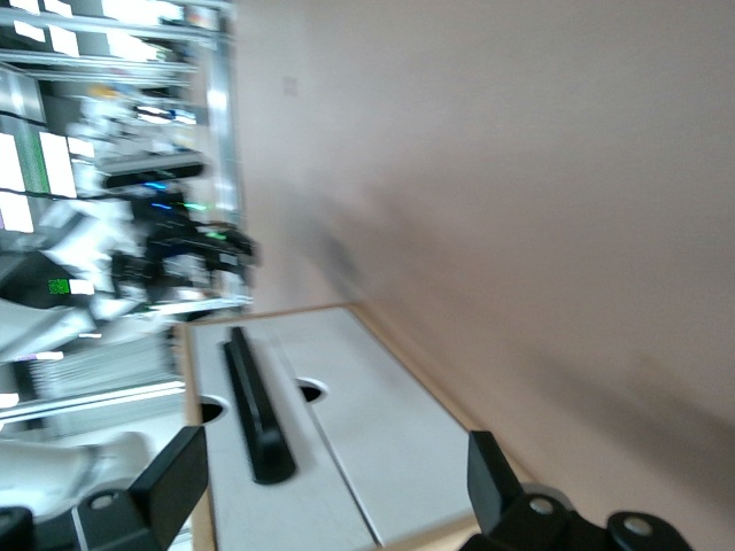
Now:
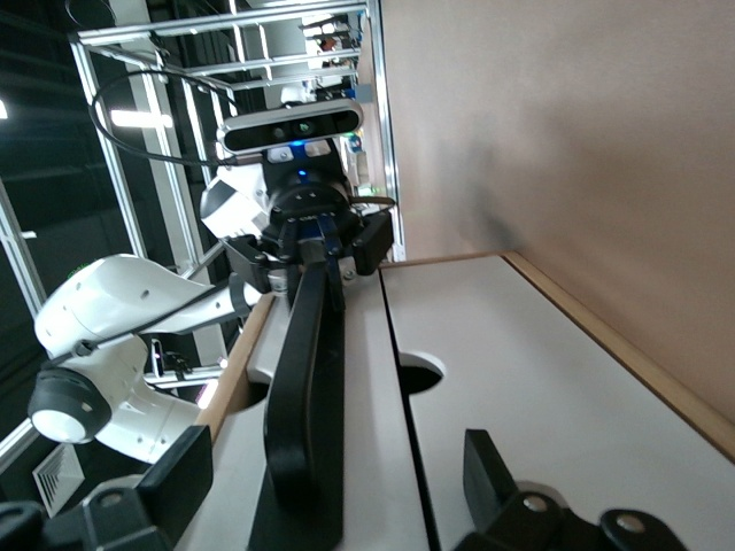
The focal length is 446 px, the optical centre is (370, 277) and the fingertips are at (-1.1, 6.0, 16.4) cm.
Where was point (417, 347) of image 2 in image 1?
[306, 375]
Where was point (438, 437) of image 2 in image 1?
[332, 424]
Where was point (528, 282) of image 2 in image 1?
[369, 332]
